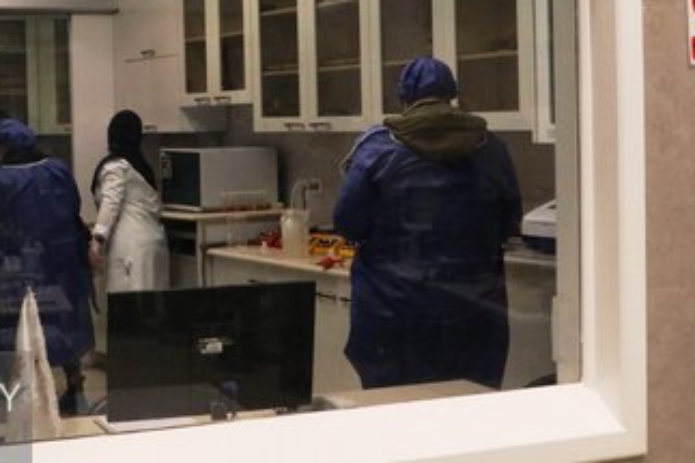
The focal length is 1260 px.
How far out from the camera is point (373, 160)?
12.3ft

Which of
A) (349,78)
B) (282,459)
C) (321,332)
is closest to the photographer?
(282,459)

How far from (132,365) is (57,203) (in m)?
1.40

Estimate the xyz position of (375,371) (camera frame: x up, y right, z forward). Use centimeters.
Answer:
(-40, 8, 366)

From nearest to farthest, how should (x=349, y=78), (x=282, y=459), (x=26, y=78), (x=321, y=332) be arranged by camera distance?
(x=282, y=459)
(x=321, y=332)
(x=26, y=78)
(x=349, y=78)

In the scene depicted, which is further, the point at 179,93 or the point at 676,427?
the point at 179,93

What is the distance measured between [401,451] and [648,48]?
3.07 ft

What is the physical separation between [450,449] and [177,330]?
576mm

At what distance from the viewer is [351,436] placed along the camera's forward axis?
7.97 feet

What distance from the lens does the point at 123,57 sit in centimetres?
465

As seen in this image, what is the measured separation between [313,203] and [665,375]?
2.93 m

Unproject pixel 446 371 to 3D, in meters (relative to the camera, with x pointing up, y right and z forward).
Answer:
(-0.39, 0.28, 3.63)

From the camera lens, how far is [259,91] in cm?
541

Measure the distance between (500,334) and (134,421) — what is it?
1412 millimetres

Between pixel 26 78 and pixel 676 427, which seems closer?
pixel 676 427

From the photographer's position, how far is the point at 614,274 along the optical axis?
257 cm

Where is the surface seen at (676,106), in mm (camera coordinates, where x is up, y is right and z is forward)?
(253, 659, 2593)

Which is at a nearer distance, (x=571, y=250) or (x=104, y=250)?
(x=571, y=250)

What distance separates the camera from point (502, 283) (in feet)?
12.0

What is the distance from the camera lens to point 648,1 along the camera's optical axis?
2548 mm

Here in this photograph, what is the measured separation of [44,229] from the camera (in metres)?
3.72

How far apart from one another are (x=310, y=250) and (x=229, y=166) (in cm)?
57

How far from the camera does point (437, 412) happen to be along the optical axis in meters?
2.54
